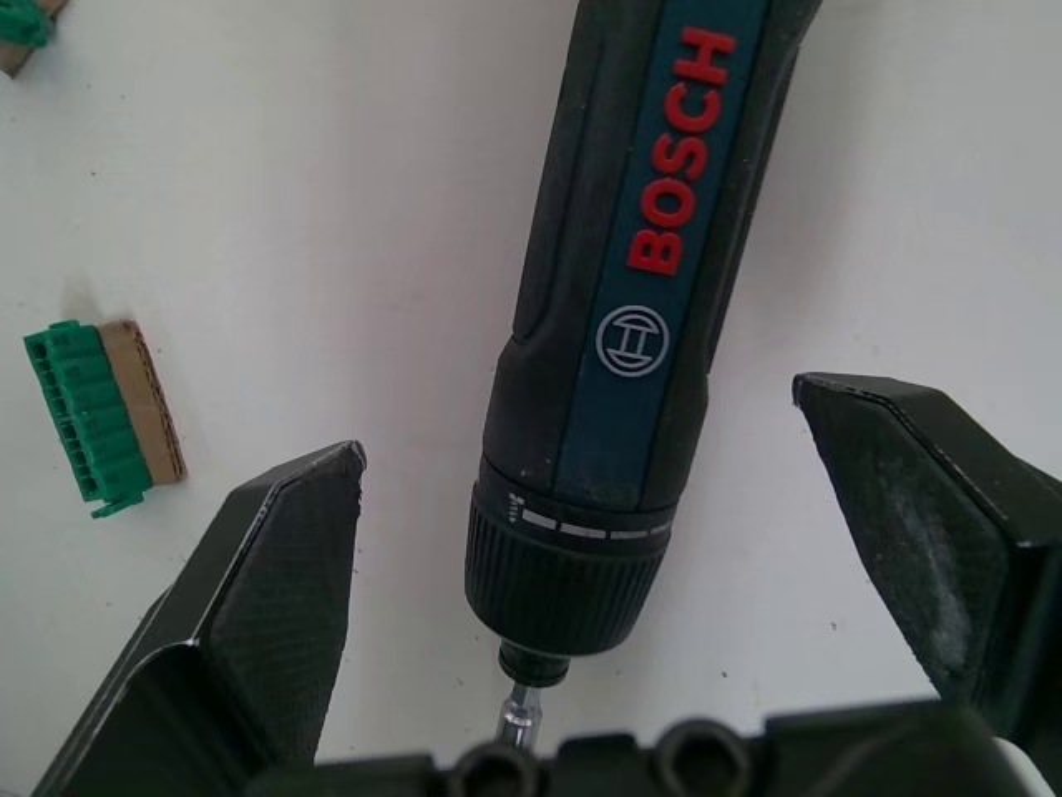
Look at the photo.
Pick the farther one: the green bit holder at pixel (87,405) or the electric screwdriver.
the green bit holder

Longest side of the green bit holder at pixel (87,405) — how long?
49mm

